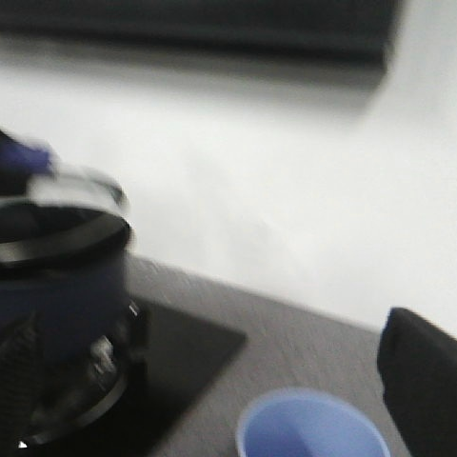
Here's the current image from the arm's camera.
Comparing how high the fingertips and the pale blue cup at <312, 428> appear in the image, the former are higher.
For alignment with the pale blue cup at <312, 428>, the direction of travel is right.
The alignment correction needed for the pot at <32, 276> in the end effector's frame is 12.7cm left and 8.4cm down.
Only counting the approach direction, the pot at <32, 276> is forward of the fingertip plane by 20.0cm.
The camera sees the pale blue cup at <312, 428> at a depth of 29.9cm.
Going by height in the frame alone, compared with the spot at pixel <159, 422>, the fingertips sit higher.
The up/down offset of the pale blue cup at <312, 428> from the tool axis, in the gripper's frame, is 16.0cm down.
